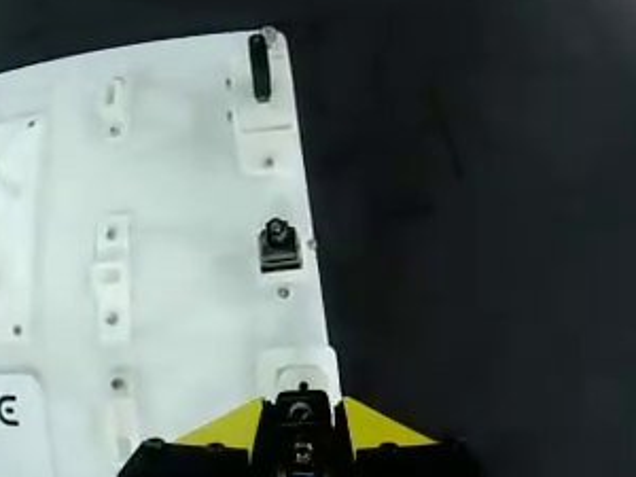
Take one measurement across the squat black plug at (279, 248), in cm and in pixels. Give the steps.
Actual span ≈ 2.1 cm
Edge pixels: (276, 217), (282, 269)
Span in pixels = √((282 − 276)² + (269 − 217)²) = 52 px
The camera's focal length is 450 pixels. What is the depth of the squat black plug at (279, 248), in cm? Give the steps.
Depth = focal length × actual span ÷ span in pixels = 450 × 2.1 ÷ 52 = 18.2 cm
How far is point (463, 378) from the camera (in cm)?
19.7
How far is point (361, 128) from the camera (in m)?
0.228
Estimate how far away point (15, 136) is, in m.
0.199
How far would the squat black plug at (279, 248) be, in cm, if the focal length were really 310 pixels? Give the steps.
Depth = focal length × actual span ÷ span in pixels = 310 × 2.1 ÷ 52 = 12.5 cm
